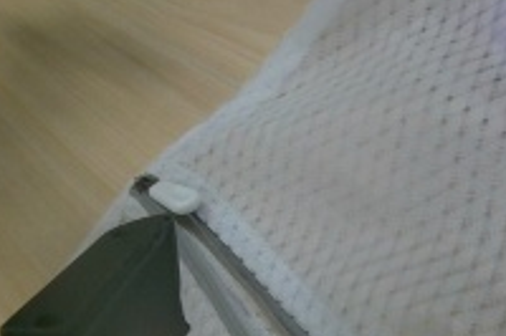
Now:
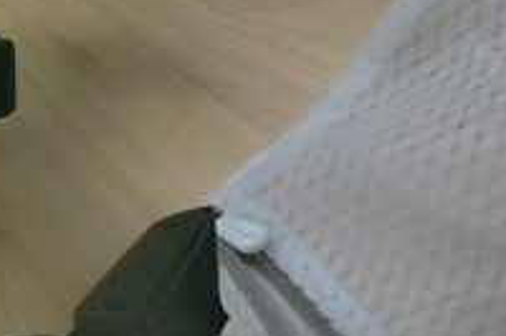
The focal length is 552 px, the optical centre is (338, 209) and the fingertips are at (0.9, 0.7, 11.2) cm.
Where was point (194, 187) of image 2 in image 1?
[134, 158]
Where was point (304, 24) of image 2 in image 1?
[240, 10]
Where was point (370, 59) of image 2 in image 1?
[298, 42]
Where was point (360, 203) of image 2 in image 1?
[286, 172]
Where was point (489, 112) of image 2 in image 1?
[401, 92]
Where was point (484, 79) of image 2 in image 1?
[396, 61]
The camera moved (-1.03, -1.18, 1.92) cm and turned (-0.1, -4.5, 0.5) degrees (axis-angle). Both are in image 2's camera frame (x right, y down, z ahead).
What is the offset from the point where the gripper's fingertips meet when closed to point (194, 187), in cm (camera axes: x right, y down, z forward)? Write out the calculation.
Match in image 1: (134, 158)
Lens distortion: small
Corrected for the turn = (134, 158) rotated by (0.1, 4.5, -0.5) degrees = (182, 160)
Disparity in y = 160 − 187 = -27 px
Pixels from centre = 160 − 209 = -49 px
Depth = (focal length × move down − pixels from centre × move ahead) ÷ disparity = (552 × (-1.18) − (-49) × 1.92) ÷ (-27) = (-651.36 − (-94.08)) ÷ (-27) = -557.28 ÷ (-27) = 20.6 cm
Right of the camera = (x − centre x) × depth ÷ focal length = (194 − 338) × 20.6 ÷ 552 = -5.4 cm
Down from the camera = (y − centre y) × depth ÷ focal length = (187 − 209) × 20.6 ÷ 552 = -0.8 cm
From the fingertips = (right, down, depth) − fingertips = (-5.4, -0.8, 20.6) − (0.9, 0.7, 11.2) = (-6.3, -1.5, 9.4) cm
Between the fingers? no
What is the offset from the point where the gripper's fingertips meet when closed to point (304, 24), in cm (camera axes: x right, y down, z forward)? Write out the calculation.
Match in image 1: (240, 10)
Lens distortion: small
Corrected for the turn = (240, 10) rotated by (0.1, 4.5, -0.5) degrees = (282, 12)
Disparity in x = 282 − 304 = -22 px
Pixels from centre = 282 − 338 = -56 px
Depth = (focal length × move right − pixels from centre × move ahead) ÷ disparity = (552 × (-1.03) − (-56) × 1.92) ÷ (-22) = (-568.56 − (-107.52)) ÷ (-22) = -461.04 ÷ (-22) = 21.0 cm
Right of the camera = (x − centre x) × depth ÷ focal length = (304 − 338) × 21.0 ÷ 552 = -1.3 cm
Down from the camera = (y − centre y) × depth ÷ focal length = (24 − 209) × 21.0 ÷ 552 = -7.0 cm
From the fingertips = (right, down, depth) − fingertips = (-1.3, -7.0, 21.0) − (0.9, 0.7, 11.2) = (-2.2, -7.7, 9.8) cm
Between the fingers? no
